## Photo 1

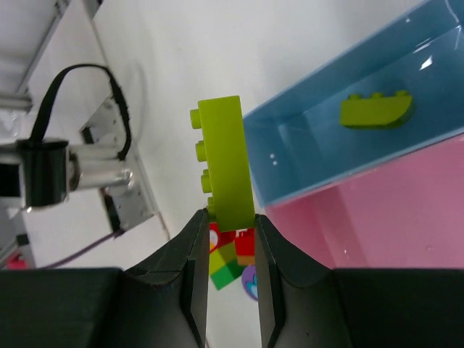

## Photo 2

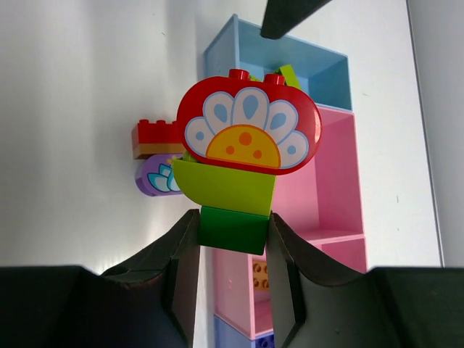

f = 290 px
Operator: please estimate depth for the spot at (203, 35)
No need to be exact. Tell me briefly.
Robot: Maybe 34 centimetres.
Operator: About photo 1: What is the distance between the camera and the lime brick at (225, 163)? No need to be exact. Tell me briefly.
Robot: Close to 13 centimetres.
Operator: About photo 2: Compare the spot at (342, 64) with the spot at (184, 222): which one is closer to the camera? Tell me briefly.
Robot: The spot at (184, 222) is closest.
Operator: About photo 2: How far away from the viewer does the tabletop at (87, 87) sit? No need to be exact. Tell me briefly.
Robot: It's 27 centimetres away.
